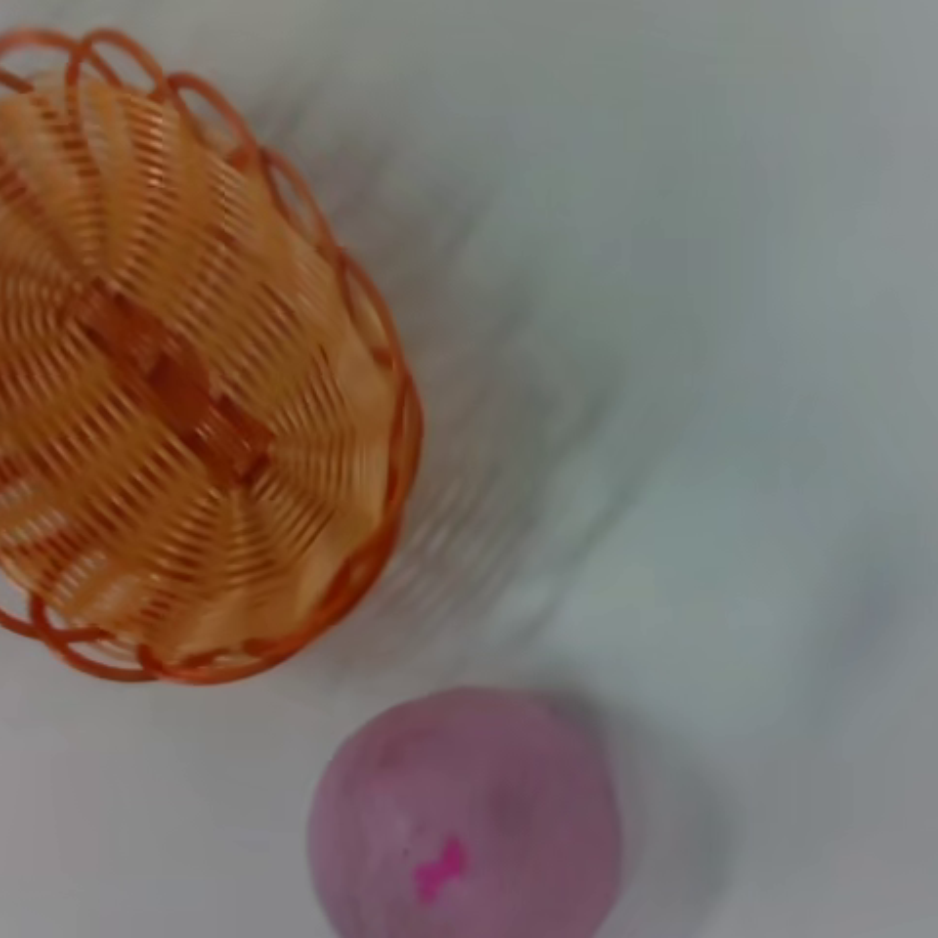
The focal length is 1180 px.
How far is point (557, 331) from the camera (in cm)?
28.4
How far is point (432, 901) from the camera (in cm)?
23.1
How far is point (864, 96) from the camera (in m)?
0.275
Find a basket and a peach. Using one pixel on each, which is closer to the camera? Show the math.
Basket: pixel (122, 389), depth: about 30.2 cm
Peach: pixel (464, 823), depth: about 23.5 cm
Depths: 23.5 < 30.2
Closer: peach
